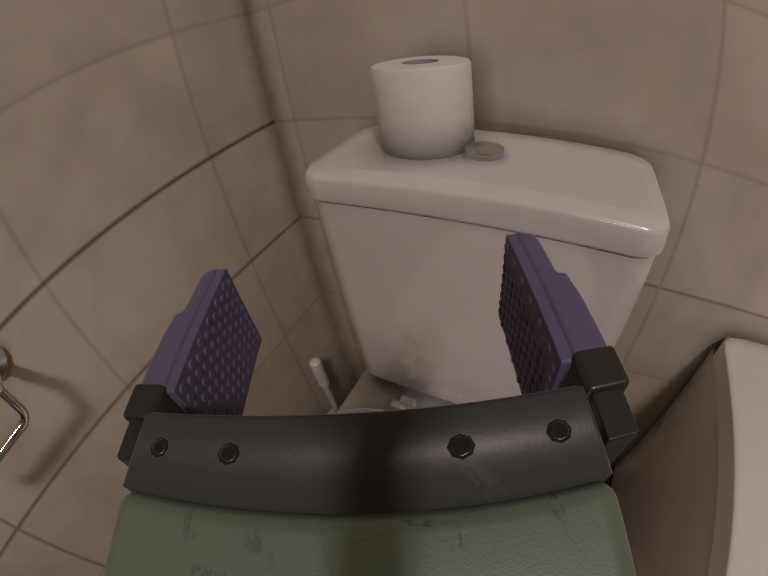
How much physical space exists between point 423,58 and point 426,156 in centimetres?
12.2

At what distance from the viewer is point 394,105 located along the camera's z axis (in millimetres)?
335

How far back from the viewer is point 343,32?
425mm

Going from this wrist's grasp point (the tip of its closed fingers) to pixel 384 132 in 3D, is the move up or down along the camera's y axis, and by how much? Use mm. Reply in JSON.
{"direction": "up", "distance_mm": 165}

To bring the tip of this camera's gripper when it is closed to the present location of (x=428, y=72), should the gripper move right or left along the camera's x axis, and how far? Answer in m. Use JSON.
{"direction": "right", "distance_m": 0.046}

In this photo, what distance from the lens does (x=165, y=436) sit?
6.6cm

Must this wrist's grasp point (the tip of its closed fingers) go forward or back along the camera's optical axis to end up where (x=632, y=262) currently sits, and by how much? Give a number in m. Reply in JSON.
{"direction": "forward", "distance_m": 0.139}

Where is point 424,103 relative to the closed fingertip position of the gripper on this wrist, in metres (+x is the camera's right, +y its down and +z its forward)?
(0.044, -0.177, 0.192)

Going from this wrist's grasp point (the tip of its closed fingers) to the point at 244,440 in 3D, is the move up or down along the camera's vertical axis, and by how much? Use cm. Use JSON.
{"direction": "down", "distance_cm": 2.8}

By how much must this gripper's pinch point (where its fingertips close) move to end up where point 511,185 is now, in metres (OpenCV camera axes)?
(0.117, -0.091, 0.173)

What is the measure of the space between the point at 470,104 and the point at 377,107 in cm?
9.7

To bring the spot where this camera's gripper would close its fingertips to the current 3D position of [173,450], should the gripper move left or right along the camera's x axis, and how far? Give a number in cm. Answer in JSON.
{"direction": "left", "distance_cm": 3.8}

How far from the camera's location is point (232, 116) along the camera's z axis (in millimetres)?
504

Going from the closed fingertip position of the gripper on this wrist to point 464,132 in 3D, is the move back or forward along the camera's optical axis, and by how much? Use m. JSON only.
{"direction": "forward", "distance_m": 0.224}

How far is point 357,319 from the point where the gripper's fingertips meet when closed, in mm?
399

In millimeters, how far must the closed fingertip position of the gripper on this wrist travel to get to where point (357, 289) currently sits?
349

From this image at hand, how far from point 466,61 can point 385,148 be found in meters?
0.128

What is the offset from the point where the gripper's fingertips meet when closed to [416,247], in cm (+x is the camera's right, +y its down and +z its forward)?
(3.9, -4.4, 25.1)

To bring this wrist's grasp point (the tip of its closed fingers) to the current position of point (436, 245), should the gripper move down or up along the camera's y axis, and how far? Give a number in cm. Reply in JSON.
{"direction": "up", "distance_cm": 4.4}

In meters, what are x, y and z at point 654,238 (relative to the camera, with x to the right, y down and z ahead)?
(0.219, -0.040, 0.245)
